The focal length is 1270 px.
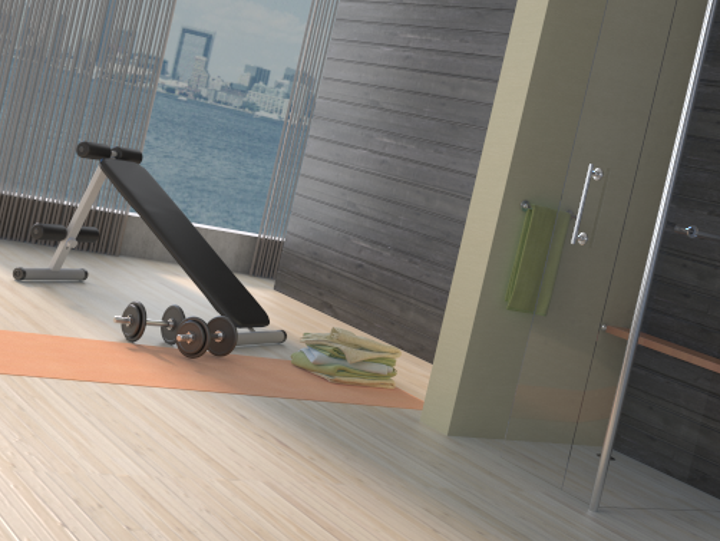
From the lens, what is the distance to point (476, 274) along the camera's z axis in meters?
5.04

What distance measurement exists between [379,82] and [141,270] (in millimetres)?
1818

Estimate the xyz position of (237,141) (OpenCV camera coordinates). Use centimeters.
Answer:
(-354, -375, 3714)

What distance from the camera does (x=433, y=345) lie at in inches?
264

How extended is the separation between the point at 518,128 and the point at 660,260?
0.92m

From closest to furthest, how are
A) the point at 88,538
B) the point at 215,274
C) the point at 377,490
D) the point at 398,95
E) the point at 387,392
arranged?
the point at 88,538 < the point at 377,490 < the point at 387,392 < the point at 215,274 < the point at 398,95

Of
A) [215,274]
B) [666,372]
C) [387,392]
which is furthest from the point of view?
[215,274]

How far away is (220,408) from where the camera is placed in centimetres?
469

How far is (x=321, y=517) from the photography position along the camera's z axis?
365 centimetres

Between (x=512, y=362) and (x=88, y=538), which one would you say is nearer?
(x=88, y=538)

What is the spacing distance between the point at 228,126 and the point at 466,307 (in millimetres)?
32576

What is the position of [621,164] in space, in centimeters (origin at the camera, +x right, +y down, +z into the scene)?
(93, -38, 446)

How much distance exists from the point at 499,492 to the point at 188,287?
3.53 m

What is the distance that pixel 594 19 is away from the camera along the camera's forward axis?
5.02 m

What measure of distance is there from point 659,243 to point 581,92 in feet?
3.32

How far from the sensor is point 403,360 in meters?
6.60

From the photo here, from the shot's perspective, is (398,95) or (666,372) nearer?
(666,372)

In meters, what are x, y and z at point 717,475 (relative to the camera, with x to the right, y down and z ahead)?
(1.32, 0.76, 4.66)

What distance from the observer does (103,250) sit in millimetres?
8087

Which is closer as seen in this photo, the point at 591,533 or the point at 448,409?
the point at 591,533

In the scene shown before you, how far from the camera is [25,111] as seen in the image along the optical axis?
7.69 metres

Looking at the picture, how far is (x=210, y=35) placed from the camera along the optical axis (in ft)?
121

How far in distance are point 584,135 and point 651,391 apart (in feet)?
3.18
